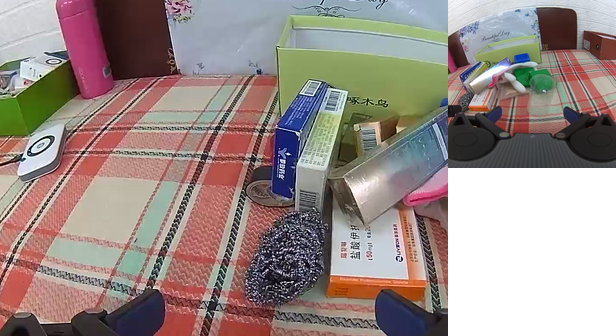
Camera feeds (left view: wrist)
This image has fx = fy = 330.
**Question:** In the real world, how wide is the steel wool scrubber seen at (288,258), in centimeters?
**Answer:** 4.4cm

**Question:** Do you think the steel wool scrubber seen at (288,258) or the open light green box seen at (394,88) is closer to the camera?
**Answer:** the steel wool scrubber

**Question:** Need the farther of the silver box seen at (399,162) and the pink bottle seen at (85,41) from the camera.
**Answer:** the pink bottle

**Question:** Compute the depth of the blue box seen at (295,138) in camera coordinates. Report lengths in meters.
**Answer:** 0.207m

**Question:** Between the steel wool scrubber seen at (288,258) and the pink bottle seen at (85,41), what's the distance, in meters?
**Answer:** 0.470m

